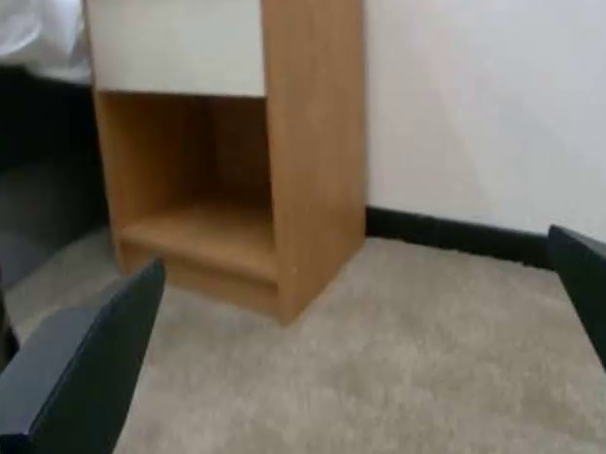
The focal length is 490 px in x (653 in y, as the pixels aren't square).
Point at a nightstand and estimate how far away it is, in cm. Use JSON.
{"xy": [227, 42], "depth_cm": 68.8}
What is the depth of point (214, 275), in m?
0.829
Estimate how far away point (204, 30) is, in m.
0.703
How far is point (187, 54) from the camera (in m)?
0.729
